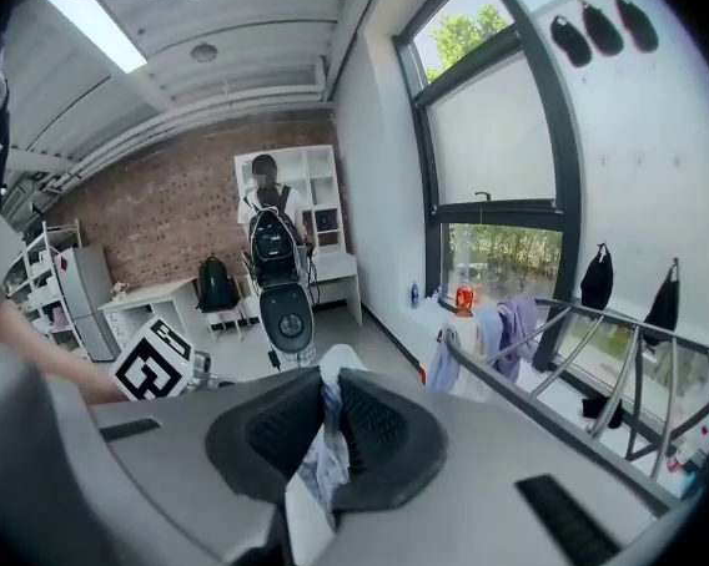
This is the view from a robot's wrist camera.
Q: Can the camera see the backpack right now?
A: Yes
